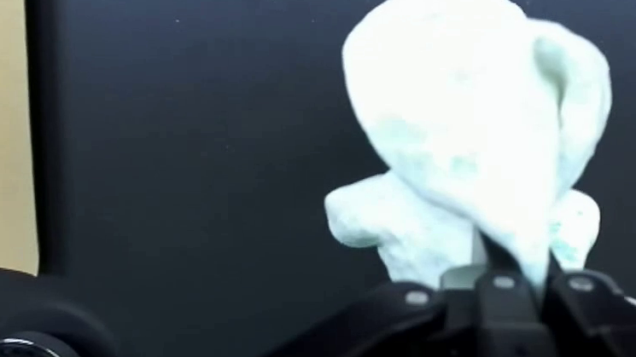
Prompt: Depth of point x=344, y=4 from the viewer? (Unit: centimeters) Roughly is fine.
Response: Roughly 41 centimeters from the viewpoint.

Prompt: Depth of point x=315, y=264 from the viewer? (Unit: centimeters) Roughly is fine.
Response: Roughly 44 centimeters from the viewpoint.

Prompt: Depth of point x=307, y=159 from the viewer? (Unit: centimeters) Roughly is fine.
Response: Roughly 43 centimeters from the viewpoint.

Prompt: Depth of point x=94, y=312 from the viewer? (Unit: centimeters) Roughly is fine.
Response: Roughly 48 centimeters from the viewpoint.

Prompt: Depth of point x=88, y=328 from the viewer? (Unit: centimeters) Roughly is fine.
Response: Roughly 48 centimeters from the viewpoint.

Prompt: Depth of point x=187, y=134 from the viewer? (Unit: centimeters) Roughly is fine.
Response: Roughly 44 centimeters from the viewpoint.

